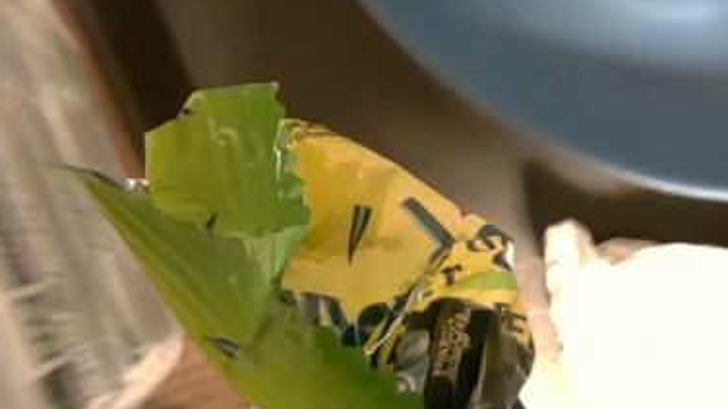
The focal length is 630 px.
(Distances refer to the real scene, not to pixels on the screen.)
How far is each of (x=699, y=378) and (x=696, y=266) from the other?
26 millimetres

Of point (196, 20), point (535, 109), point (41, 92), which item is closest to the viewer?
point (535, 109)

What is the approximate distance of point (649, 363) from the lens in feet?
0.449

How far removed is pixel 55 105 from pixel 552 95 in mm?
109

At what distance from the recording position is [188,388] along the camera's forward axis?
18.2cm

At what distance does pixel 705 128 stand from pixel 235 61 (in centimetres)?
11.7

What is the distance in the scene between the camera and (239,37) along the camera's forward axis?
167 millimetres

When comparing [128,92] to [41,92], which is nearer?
[41,92]

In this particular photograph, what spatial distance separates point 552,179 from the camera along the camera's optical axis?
16.2cm

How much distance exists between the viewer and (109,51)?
6.68 inches

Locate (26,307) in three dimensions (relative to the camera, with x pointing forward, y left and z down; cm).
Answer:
(11.5, 5.6, 1.7)

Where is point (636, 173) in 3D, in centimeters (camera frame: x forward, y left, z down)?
(11.1, -5.1, -0.6)

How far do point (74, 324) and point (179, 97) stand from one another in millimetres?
66

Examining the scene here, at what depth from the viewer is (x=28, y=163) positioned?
0.130 m

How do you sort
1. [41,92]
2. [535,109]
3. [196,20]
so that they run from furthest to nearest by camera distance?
[196,20]
[41,92]
[535,109]

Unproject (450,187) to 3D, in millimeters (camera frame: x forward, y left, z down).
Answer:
(165, -23, -5)

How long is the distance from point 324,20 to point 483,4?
0.136 ft

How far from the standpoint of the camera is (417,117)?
0.537 feet

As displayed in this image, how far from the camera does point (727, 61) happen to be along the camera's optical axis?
148mm

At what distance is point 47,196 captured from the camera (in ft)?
0.432

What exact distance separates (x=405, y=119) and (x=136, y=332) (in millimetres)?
80

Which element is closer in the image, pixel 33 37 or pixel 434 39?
pixel 434 39

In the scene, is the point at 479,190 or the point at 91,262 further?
the point at 479,190
